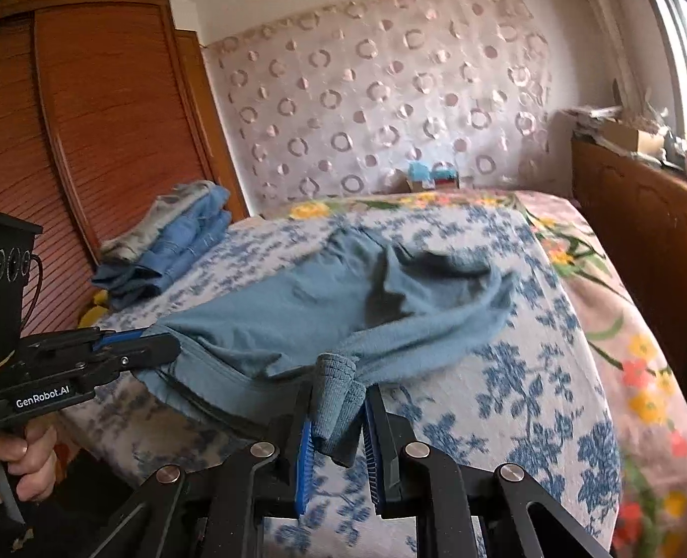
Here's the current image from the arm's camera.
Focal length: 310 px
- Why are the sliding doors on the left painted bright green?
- They aren't green; they're reddish-brown.
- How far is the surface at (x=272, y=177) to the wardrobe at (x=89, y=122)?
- about 1.77 m
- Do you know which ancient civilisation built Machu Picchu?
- Machu Picchu was built by the Inca civilisation in the 15th century.
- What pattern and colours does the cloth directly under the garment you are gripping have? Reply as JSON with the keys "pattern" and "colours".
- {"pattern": "floral", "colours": ["white", "blue"]}
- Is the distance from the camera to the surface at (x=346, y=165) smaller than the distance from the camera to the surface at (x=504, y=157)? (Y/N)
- N
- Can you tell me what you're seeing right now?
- I see black gripper arms handling a crumpled blue-green garment on a floral-covered surface in a room, with folded clothes stacked to the left and wooden furniture on both sides.
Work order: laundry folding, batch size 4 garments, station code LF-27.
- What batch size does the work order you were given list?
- The work order lists a batch size of 4 garments.
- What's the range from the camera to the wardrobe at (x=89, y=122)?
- about 0.79 m
